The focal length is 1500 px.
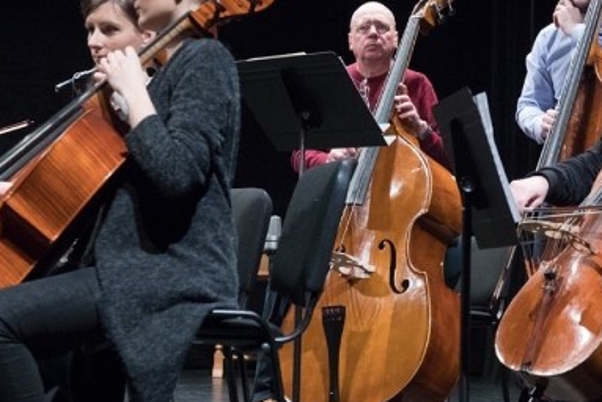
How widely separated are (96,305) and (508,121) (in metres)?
5.18

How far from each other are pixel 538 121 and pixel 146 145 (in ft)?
7.76

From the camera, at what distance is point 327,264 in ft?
10.9

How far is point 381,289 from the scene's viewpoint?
4.36 meters

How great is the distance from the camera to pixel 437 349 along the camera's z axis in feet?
14.1

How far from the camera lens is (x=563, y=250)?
12.1 feet

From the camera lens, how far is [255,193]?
4.21 m

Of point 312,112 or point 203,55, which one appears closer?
point 203,55

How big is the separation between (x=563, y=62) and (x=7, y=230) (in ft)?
8.56

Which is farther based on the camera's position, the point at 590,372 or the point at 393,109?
the point at 393,109

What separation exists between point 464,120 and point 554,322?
1.97 feet

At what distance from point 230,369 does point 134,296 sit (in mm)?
1066

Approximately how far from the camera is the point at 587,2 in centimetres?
492

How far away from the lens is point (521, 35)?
7895 millimetres

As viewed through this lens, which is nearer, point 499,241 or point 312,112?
point 499,241

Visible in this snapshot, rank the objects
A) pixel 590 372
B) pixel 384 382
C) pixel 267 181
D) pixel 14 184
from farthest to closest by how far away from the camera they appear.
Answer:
pixel 267 181 > pixel 384 382 > pixel 590 372 > pixel 14 184

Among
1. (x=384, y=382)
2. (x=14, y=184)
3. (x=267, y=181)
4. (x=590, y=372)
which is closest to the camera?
(x=14, y=184)

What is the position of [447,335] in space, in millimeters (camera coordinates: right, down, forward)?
(423, 389, 4351)

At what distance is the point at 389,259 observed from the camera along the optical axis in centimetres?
437

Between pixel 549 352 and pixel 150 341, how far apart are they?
106cm

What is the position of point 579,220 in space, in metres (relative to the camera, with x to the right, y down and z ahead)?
(0.68, 0.05, 3.67)

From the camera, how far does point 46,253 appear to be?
3.05m

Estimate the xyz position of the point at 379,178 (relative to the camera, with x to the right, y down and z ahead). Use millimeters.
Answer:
(233, -67, 4457)
